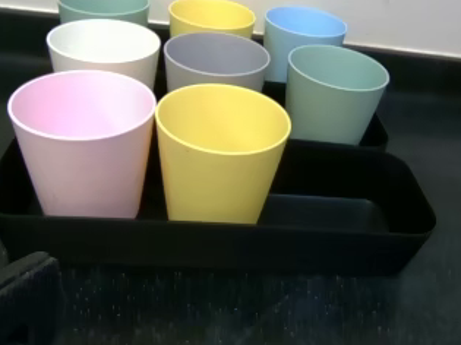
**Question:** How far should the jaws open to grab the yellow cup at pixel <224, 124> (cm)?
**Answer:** 6.3 centimeters wide.

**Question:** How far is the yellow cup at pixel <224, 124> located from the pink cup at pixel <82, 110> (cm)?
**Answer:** ~8.5 centimeters

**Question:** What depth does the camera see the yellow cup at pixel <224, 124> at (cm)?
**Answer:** Close to 29.6 centimeters.

